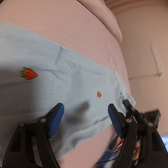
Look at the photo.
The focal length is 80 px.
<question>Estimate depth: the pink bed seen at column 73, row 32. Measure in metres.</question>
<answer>Around 0.191 m</answer>
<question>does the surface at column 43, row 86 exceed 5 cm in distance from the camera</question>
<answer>Yep</answer>
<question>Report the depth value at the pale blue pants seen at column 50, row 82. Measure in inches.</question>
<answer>Around 4.7 in</answer>
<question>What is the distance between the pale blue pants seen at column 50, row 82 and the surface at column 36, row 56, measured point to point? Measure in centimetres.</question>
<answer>Around 5.1 cm</answer>
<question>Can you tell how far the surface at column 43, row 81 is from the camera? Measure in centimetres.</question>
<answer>Around 11.0 cm</answer>
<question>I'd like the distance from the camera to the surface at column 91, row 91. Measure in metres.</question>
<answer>Around 0.200 m</answer>
